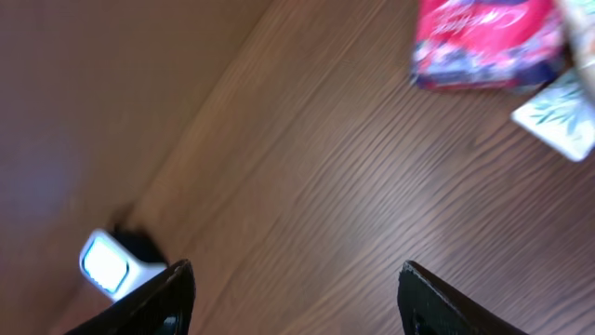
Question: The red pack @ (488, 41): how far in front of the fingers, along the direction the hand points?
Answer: 239 millimetres

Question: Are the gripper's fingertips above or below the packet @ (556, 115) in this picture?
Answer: below

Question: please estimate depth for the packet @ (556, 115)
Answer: 288 millimetres

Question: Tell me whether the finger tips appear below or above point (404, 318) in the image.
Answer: above

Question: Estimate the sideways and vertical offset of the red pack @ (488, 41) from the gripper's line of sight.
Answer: right: 183 millimetres and up: 61 millimetres

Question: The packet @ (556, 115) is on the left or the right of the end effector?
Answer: right

